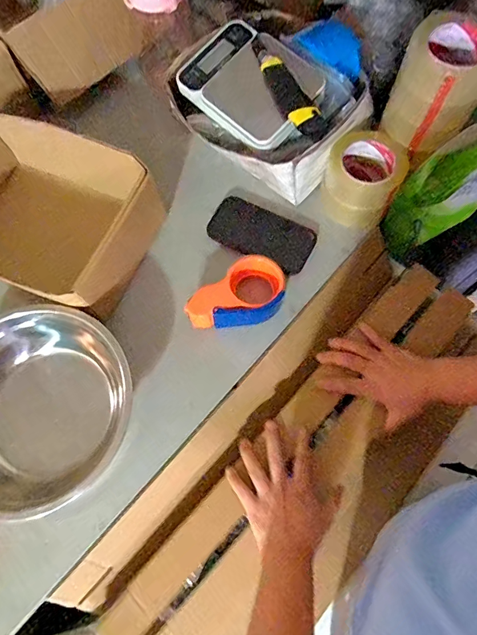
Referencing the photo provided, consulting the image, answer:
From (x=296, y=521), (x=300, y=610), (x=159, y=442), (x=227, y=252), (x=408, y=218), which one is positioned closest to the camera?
(x=300, y=610)

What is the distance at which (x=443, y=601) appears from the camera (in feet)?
0.817

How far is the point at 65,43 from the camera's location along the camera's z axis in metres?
0.686

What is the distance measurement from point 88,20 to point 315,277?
0.592 m

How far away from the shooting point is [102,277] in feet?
1.931

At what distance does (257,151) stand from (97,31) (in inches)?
15.13

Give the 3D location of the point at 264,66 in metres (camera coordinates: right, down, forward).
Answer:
(0.039, -0.377, 0.603)

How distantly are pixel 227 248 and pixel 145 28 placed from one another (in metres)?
0.445

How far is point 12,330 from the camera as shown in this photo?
504mm

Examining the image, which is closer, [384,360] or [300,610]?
[300,610]

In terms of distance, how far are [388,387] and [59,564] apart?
479mm

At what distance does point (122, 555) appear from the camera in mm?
522

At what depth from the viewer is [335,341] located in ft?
1.940

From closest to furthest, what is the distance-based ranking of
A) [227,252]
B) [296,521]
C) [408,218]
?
1. [296,521]
2. [227,252]
3. [408,218]

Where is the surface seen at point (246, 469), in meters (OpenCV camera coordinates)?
(0.011, 0.202, 0.531)

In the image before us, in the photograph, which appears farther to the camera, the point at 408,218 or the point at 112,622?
the point at 408,218

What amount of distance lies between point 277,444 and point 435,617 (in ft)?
0.990

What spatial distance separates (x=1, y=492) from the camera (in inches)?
18.81

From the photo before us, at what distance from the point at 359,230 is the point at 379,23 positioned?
42.5 centimetres

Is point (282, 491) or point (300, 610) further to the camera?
point (282, 491)

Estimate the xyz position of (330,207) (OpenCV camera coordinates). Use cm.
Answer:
(14.1, -16.9, 61.9)

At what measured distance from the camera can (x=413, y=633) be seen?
0.246 m

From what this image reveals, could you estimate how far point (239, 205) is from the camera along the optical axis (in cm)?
64.3
